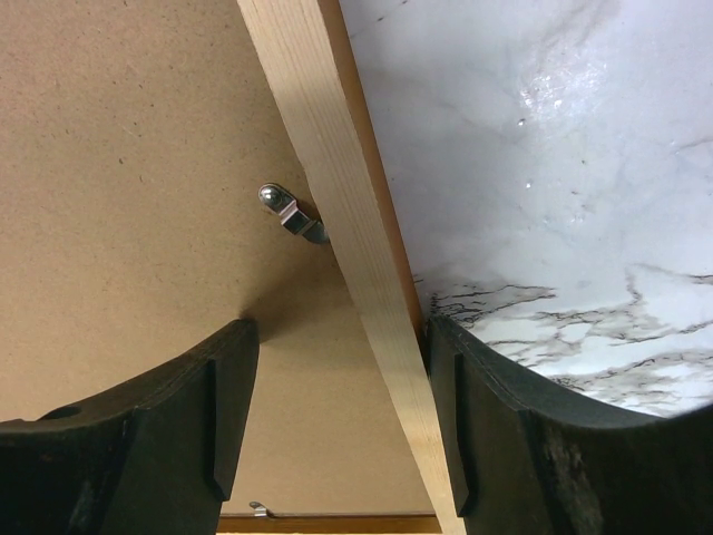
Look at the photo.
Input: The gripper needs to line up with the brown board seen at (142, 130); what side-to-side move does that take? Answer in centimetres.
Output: left 5.2
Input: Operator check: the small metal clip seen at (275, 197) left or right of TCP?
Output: left
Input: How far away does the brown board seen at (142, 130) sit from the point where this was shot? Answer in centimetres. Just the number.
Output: 11.5
